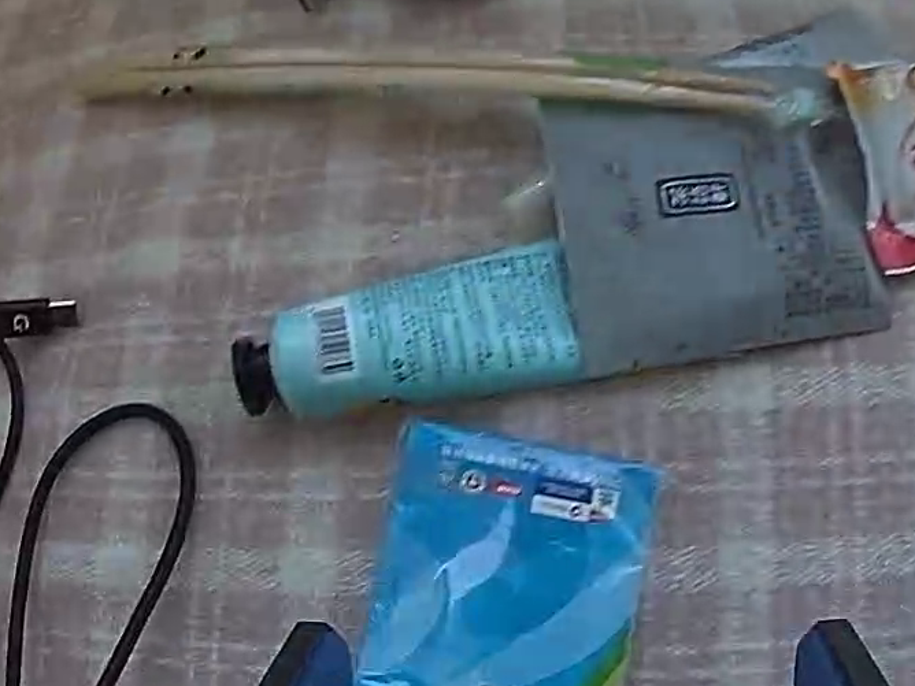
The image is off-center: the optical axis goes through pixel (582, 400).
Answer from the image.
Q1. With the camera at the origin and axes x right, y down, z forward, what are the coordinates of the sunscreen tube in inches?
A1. [-0.9, -0.7, 7.6]

